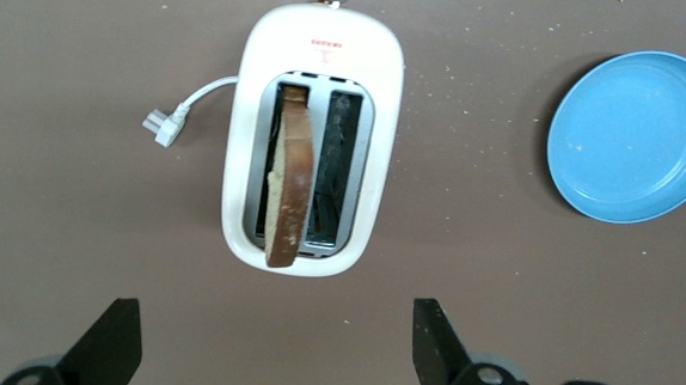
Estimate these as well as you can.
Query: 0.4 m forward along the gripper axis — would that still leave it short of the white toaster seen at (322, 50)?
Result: No.
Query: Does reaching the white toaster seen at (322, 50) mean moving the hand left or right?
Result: right
